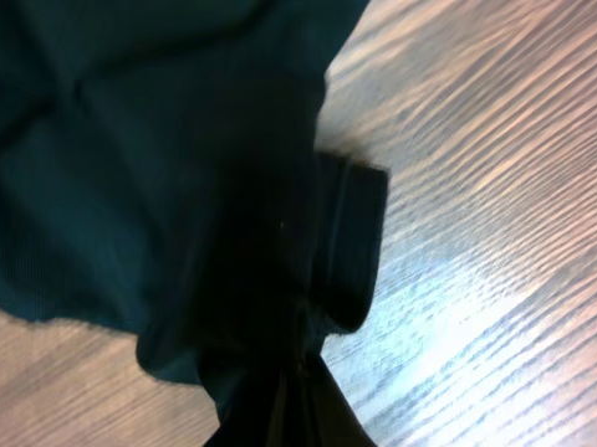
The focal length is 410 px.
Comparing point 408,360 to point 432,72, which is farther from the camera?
point 408,360

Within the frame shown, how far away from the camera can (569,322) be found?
17.1 centimetres

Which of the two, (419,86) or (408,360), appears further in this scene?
(408,360)

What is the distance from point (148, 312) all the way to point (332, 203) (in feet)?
0.28

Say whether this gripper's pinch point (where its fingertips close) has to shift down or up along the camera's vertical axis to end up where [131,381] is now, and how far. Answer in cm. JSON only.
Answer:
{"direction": "down", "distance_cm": 3.3}

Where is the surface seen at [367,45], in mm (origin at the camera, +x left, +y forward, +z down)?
(-24, 140, -62)

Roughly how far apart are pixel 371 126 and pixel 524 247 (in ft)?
0.26

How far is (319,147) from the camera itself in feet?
0.49

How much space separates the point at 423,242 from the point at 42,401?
174 millimetres

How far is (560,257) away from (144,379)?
17.9cm

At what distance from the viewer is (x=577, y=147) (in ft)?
0.50

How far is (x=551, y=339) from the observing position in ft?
0.57

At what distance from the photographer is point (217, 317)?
5.84 inches

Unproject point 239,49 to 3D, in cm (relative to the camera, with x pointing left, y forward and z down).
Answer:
(2.0, 13.8, -6.0)

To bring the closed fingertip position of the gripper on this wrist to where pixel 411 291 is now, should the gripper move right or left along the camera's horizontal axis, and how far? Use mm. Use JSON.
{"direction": "right", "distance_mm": 47}

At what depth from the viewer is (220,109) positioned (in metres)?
0.14

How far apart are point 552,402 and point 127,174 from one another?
0.679 feet

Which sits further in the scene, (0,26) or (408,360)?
(408,360)

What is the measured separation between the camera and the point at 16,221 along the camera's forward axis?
15.1cm

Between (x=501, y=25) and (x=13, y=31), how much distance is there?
168mm

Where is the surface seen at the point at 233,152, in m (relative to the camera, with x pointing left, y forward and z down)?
(0.023, 0.145, -0.026)

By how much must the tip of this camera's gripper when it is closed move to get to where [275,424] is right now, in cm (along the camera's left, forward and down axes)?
(0.2, -3.4, -0.3)

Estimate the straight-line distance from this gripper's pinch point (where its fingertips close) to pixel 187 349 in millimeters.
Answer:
72

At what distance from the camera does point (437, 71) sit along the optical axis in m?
0.14

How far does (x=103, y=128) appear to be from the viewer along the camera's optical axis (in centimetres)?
14.5
